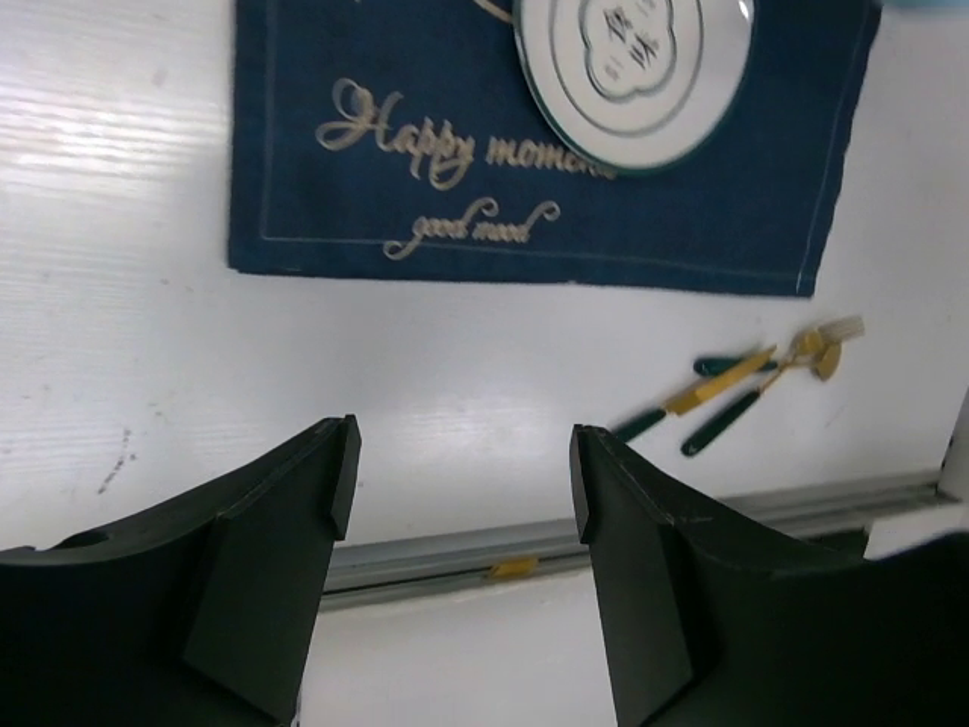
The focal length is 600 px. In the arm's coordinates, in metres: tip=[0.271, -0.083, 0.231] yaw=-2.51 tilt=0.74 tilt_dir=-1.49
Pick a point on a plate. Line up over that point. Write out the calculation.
Plate: at (633, 79)
Going straight down, the gripper lands at: (310, 304)
Offset right in the picture: about 0.209 m
Offset up in the picture: about 0.136 m
Picture right, in the arm's axes = (cos(yaw), sin(yaw)) = (cos(-2.51), sin(-2.51)) = (-0.807, -0.590)
Picture up, in the arm's axes = (-sin(yaw), cos(yaw)) = (0.590, -0.807)
Move = offset right * picture right + offset up * picture up = 0.209 * (-0.807, -0.590) + 0.136 * (0.590, -0.807) = (-0.088, -0.233) m
Target = tip + move = (0.271, -0.083) + (-0.088, -0.233) = (0.183, -0.316) m
Distance to move = sqrt((-0.088)^2 + (-0.233)^2) = 0.249 m
Lined up before the move (within 0.02 m)? 0.249 >= 0.02, so no
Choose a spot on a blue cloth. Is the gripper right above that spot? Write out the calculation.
Blue cloth: at (352, 200)
Going straight down, the gripper lands at: (310, 304)
Offset right in the picture: about 0.025 m
Offset up in the picture: about 0.058 m
Picture right, in the arm's axes = (cos(yaw), sin(yaw)) = (cos(-2.51), sin(-2.51)) = (-0.807, -0.590)
Picture up, in the arm's axes = (-sin(yaw), cos(yaw)) = (0.590, -0.807)
Move = offset right * picture right + offset up * picture up = 0.025 * (-0.807, -0.590) + 0.058 * (0.590, -0.807) = (0.014, -0.062) m
Target = tip + move = (0.271, -0.083) + (0.014, -0.062) = (0.285, -0.145) m
Distance to move = sqrt(0.014^2 + (-0.062)^2) = 0.064 m
Lined up (within 0.02 m)? 0.064 >= 0.02, so no
